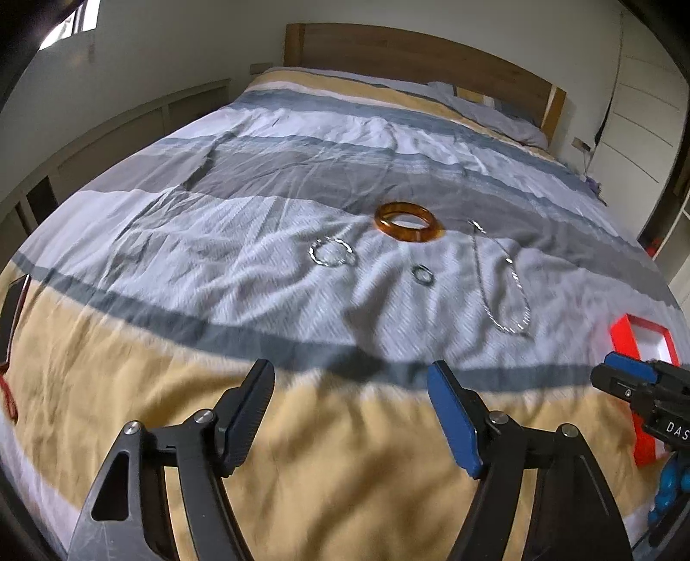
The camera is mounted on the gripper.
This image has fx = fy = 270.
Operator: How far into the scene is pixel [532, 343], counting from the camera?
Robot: 20.2 centimetres
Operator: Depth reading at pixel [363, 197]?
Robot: 32.3 centimetres
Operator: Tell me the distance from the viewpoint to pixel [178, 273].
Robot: 20.0 centimetres
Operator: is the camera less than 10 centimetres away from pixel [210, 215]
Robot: No
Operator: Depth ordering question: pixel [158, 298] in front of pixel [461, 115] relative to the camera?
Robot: Yes
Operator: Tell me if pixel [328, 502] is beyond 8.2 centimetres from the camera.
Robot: Yes
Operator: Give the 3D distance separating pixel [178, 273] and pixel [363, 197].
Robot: 23.4 centimetres
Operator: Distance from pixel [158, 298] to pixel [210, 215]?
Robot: 12.6 centimetres
